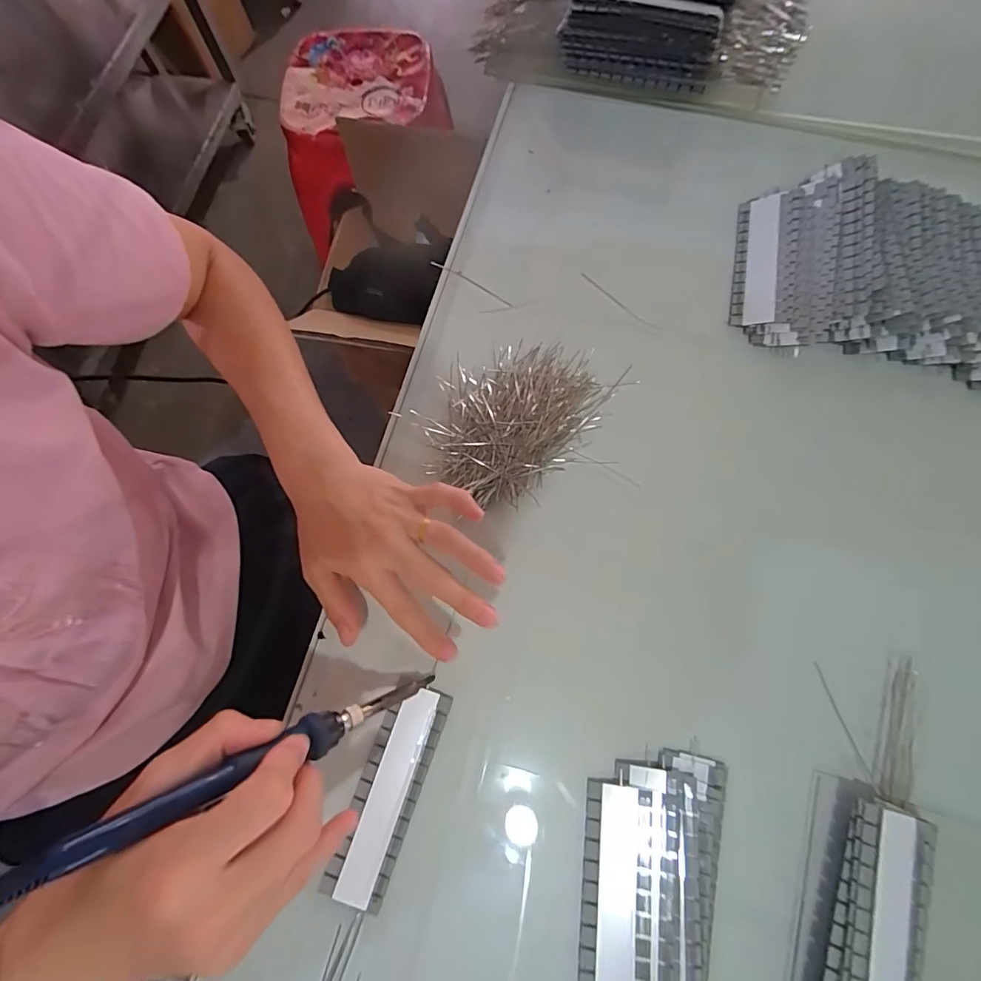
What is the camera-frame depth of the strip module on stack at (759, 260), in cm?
40.1
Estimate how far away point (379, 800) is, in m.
0.302
